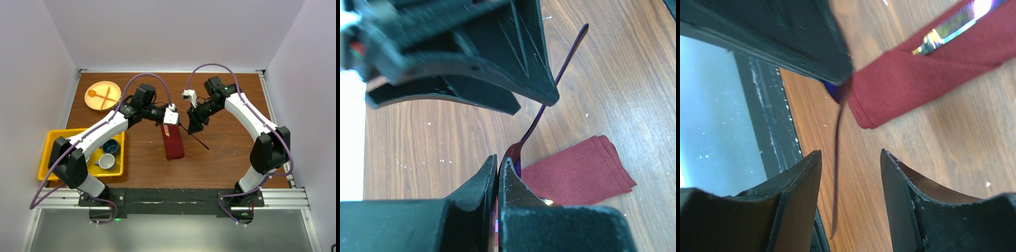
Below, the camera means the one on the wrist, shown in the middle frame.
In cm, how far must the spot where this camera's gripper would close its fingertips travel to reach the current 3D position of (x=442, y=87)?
7.1

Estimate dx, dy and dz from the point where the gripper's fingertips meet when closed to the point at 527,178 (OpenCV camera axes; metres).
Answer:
(0.032, 0.054, 0.165)

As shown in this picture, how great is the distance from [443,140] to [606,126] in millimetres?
313

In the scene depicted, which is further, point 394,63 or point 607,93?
point 607,93

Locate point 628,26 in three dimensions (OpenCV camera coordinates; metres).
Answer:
(0.193, -0.166, 0.331)

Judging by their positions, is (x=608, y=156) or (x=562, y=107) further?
(x=562, y=107)

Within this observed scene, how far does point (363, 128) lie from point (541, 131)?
49.4 cm

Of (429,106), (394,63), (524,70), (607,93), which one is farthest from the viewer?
(429,106)

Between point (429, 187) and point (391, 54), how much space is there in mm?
391

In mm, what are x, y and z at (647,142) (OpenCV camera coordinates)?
(191, 22, 285)

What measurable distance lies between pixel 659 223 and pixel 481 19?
0.313 metres

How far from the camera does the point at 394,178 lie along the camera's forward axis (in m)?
0.460

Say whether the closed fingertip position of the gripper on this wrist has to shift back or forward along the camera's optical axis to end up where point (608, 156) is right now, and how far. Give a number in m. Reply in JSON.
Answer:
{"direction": "forward", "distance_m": 0.125}

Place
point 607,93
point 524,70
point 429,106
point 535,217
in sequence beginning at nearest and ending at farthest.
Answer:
point 535,217
point 524,70
point 607,93
point 429,106

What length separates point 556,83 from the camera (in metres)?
0.356

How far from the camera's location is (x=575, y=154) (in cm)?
29.6

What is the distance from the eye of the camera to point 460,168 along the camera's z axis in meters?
0.396

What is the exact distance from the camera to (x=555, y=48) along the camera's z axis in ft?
1.230

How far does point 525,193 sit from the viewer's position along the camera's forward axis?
8.2cm

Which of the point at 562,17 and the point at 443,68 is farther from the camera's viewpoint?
the point at 562,17

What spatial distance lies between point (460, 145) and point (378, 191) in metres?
0.243

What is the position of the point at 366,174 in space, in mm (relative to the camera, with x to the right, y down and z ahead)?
(-359, 116, 501)

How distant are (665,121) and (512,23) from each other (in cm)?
27.3

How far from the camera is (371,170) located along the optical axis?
498 mm

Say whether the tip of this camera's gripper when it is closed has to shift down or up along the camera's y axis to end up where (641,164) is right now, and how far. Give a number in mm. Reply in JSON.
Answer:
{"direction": "down", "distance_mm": 26}

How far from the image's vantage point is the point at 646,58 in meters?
0.310

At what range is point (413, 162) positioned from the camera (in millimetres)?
449
